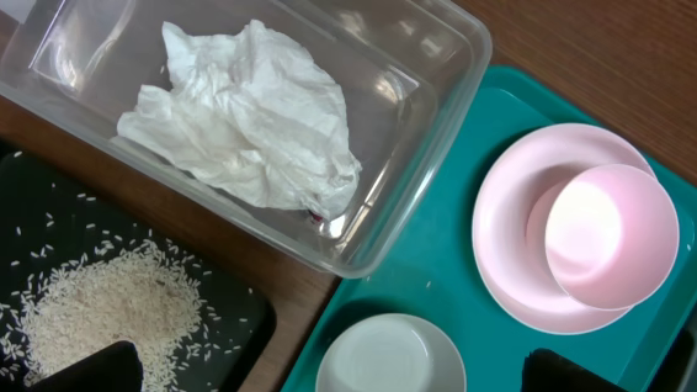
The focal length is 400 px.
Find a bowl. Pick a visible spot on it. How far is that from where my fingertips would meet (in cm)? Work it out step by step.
Where the fingertips would meet: at (329, 365), depth ≈ 9.5 cm
Bowl: at (390, 380), depth ≈ 35.7 cm
Forward = object depth - fingertip depth = 35.7 - 9.5 = 26.2 cm
Right of the fingertips ≈ 5.2 cm
Down from the fingertips ≈ 10.6 cm
Straight-line distance = sqrt(forward^2 + right^2 + down^2) = sqrt(26.2^2 + 5.2^2 + 10.6^2) = 28.7 cm
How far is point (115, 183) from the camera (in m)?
0.332
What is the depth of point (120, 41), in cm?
32.5
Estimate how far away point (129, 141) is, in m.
0.293
